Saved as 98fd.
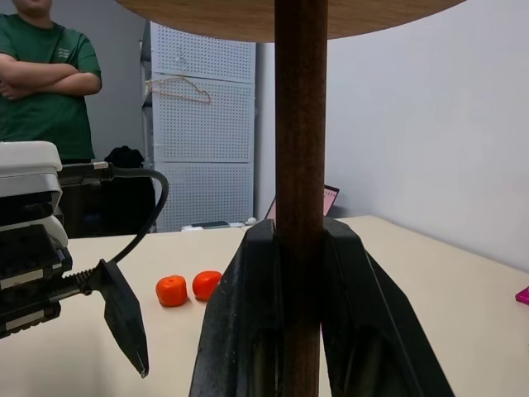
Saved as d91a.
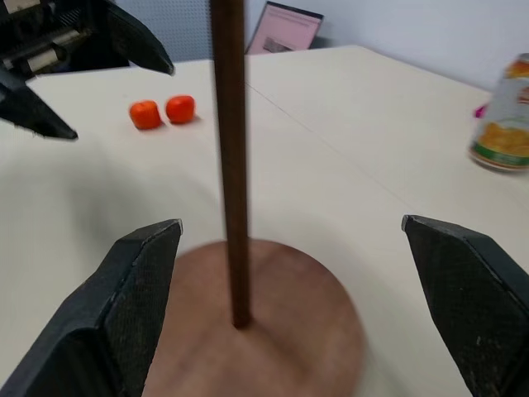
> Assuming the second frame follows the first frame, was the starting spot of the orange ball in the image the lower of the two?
yes
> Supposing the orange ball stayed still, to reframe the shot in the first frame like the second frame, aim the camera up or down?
down
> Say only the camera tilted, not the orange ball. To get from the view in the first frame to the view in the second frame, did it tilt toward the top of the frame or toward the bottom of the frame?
toward the bottom of the frame
